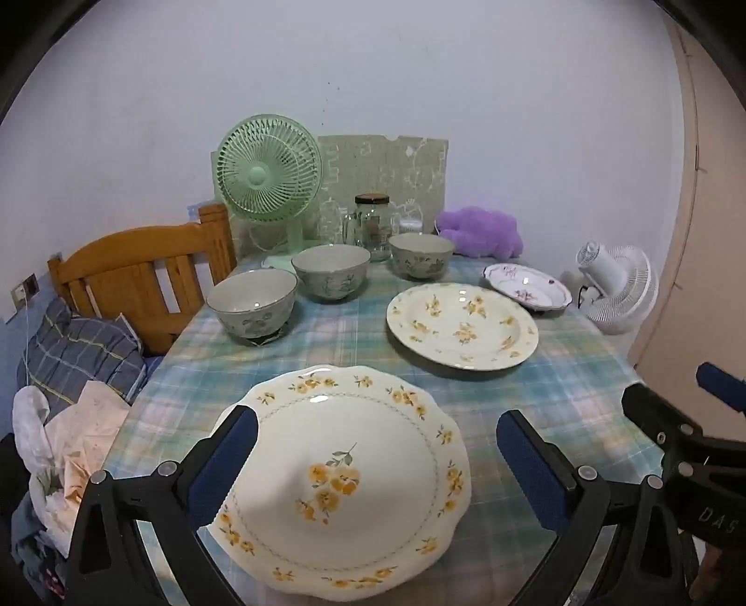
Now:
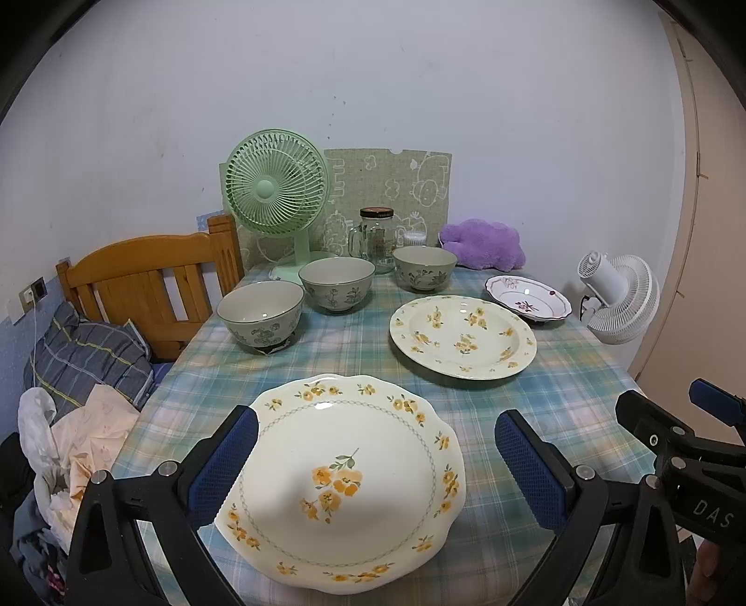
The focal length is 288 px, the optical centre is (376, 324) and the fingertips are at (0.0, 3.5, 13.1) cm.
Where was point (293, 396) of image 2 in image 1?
[287, 389]
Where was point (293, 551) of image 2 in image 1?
[289, 555]
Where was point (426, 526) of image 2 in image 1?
[429, 526]
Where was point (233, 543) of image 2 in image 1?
[226, 547]
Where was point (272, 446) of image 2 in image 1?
[264, 442]
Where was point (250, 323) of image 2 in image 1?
[241, 312]
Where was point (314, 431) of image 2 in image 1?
[308, 426]
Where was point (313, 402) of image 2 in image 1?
[307, 394]
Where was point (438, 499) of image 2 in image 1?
[441, 496]
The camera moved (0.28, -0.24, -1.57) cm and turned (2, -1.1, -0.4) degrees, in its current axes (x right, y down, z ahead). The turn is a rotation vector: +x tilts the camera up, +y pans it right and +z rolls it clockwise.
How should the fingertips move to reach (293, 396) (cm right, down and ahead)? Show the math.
Same point in image 1: (287, 389)
Lens distortion: small
Corrected for the turn = (287, 389) rotated by (-2, 1.1, 0.4) degrees = (292, 399)
Shift in y = 399 - 396 = 3 px, too small to triangulate
Depth ≈ 28.5 cm
Right of the camera ≈ -8.6 cm
Down from the camera ≈ 7.5 cm
Offset = (right, down, depth) - fingertips = (-8.6, 7.5, 28.5) - (0.0, 3.5, 13.1) = (-8.6, 4.0, 15.4) cm
If I closed now, would that point be between the fingertips? no
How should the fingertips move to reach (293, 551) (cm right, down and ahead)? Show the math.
Same point in image 1: (289, 555)
Lens distortion: significant, but it mostly cancels in the depth
Corrected for the turn = (289, 555) rotated by (-2, 1.1, 0.4) degrees = (291, 570)
Shift in y = 570 - 551 = 19 px
Pixels from centre = 570 - 324 = 246 px
Depth = (focal length * move down - pixels from centre * move ahead) / shift = (288 * (-0.24) - 246 * (-1.57)) / 19 = (-69.12 - (-386.22)) / 19 = 317.1 / 19 = 16.7 cm
Right of the camera ≈ -6.5 cm
Down from the camera ≈ 17.9 cm
Offset = (right, down, depth) - fingertips = (-6.5, 17.9, 16.7) - (0.0, 3.5, 13.1) = (-6.5, 14.4, 3.6) cm
If I closed now, would that point be between the fingertips? no
